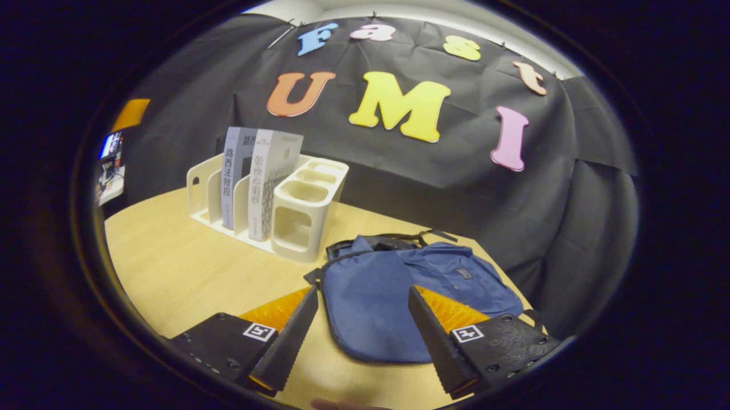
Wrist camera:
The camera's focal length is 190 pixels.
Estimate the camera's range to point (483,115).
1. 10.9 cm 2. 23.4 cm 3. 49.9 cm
3
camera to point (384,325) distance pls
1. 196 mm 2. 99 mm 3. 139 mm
1
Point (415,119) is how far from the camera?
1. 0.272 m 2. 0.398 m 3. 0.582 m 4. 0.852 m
3
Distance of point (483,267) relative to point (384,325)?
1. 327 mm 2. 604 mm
1
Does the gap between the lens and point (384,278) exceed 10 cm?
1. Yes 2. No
1
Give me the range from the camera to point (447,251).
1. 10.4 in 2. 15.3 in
2
